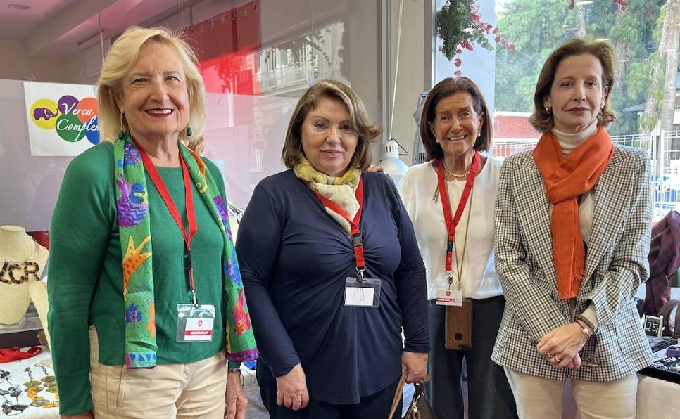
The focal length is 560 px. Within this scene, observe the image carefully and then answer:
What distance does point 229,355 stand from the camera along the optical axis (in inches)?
52.0

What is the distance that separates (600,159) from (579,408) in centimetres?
73

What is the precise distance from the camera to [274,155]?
3.87m

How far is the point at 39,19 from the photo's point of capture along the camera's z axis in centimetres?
288

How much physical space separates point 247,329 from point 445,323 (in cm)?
77

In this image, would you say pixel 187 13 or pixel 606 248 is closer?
pixel 606 248

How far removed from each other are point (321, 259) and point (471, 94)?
0.78 meters

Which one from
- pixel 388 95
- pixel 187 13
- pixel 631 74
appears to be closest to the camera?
pixel 631 74

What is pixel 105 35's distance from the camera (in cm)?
309

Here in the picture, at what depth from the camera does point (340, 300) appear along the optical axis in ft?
4.96

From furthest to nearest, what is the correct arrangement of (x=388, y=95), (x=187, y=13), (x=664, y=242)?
1. (x=388, y=95)
2. (x=187, y=13)
3. (x=664, y=242)

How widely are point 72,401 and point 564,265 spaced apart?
1.28 meters

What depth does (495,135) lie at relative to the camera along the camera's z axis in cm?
352

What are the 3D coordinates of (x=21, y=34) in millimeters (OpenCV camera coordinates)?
(-1601, -883, 2844)

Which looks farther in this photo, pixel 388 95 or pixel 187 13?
pixel 388 95

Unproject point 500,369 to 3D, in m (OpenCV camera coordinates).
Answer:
(0.52, 0.51, 1.78)

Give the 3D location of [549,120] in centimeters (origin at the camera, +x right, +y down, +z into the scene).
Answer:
(66, -28, 175)

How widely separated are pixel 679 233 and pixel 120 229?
6.60 ft

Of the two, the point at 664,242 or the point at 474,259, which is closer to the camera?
the point at 474,259

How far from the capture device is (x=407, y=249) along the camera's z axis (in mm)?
1690

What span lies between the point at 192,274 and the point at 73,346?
0.88 feet

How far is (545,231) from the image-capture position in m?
1.62

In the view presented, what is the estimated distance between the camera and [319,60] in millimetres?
4071
